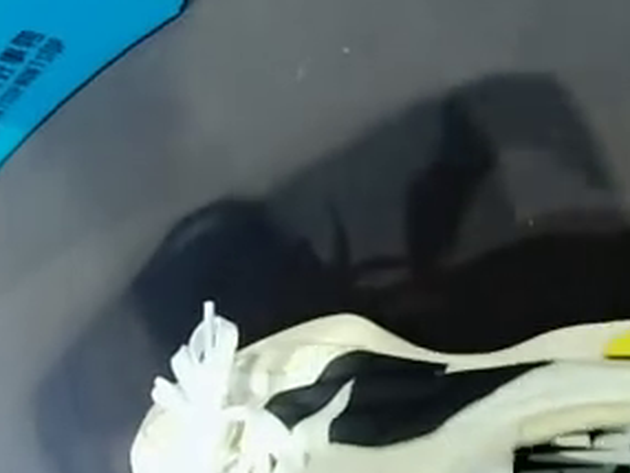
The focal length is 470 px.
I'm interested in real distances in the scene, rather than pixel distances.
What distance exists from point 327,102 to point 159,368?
0.607ft

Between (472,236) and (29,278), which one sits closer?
(472,236)

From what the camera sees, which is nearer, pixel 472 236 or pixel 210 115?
pixel 472 236

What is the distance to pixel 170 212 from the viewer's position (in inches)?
11.06

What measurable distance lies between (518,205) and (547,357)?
0.215ft

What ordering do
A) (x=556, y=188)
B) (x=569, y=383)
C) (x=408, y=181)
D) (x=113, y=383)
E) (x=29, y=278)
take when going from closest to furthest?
1. (x=569, y=383)
2. (x=556, y=188)
3. (x=408, y=181)
4. (x=113, y=383)
5. (x=29, y=278)

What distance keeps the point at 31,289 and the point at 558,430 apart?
0.433 meters

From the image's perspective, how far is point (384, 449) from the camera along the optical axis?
105 millimetres

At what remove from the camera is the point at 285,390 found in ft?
0.531

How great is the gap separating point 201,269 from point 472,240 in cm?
15.1

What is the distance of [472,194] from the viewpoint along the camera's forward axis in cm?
19.1

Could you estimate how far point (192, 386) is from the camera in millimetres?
171

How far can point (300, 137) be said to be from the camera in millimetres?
238

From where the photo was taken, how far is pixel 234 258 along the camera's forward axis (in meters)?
0.251

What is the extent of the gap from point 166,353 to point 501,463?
22.7cm

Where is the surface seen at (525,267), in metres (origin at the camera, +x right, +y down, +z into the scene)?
(0.085, 0.010, 0.176)

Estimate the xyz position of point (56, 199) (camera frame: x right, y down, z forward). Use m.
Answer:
(-0.225, -0.046, 0.363)

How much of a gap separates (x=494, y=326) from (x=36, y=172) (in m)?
0.418

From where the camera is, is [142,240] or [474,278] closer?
[474,278]

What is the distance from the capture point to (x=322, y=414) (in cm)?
13.6

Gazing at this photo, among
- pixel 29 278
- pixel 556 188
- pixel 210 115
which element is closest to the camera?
pixel 556 188

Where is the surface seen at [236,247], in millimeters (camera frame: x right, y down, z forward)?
(-42, 5, 251)

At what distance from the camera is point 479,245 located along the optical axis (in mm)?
187
